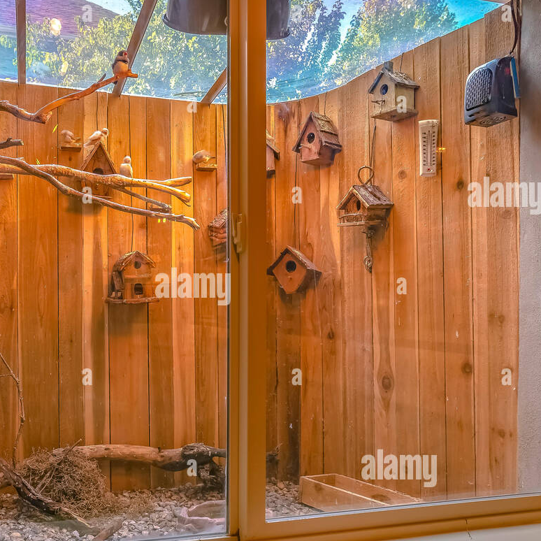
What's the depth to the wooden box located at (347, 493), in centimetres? Approx. 164.3 centimetres.
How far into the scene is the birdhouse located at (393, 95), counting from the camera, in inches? Approx. 70.5 inches.
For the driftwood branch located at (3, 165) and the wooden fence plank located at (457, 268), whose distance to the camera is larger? The wooden fence plank.
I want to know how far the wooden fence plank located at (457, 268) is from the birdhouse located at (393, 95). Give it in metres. Approx. 0.504 metres.
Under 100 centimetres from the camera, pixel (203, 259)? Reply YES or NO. NO.
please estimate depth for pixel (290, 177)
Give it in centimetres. Approx. 166.6 centimetres.
